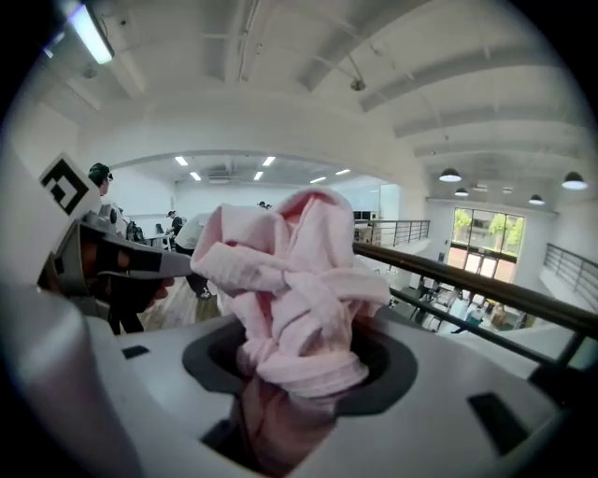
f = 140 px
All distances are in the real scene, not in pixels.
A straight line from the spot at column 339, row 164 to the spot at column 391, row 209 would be 3.1 m long.
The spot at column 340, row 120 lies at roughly 2.3 m from the camera.
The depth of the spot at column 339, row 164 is 2.6 m.
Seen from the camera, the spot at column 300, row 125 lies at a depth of 2.0 m.
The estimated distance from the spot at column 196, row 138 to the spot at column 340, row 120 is 2.7 m.
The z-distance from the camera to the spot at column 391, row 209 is 4.5 m.
